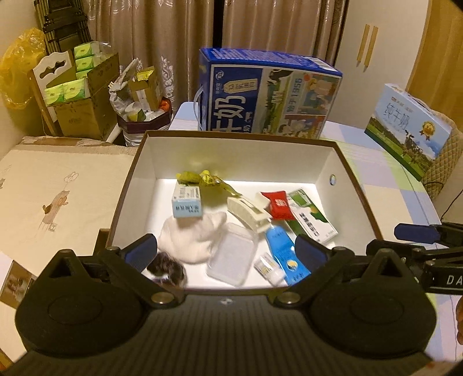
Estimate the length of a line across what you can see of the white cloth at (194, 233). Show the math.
Actual size ≈ 7.8 cm
Edge pixels: (166, 220), (213, 242)
Size in pixels = sqrt((213 - 166)^2 + (242 - 220)^2) = 52 px
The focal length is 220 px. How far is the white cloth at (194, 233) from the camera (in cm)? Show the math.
Distance = focal length * actual size / size in pixels = 220 * 7.8 / 52 = 33.0 cm
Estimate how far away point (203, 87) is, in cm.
34.4
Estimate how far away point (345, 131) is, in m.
0.626
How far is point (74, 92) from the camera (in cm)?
72.3
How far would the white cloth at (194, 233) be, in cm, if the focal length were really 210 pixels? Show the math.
Distance = focal length * actual size / size in pixels = 210 * 7.8 / 52 = 31.5 cm
